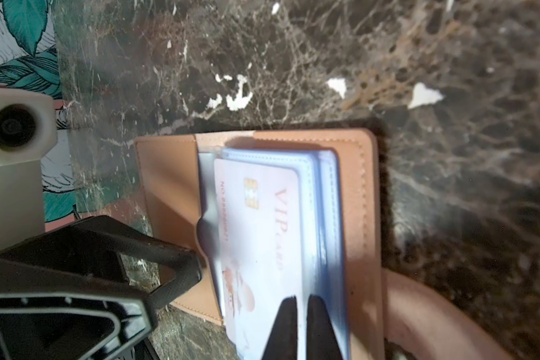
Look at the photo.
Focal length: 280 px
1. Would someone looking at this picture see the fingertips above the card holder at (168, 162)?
No
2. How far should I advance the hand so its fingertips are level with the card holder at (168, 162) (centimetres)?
9.7
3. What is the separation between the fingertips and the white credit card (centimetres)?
4.4
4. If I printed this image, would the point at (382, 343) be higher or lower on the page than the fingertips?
Lower
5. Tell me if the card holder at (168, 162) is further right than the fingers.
No
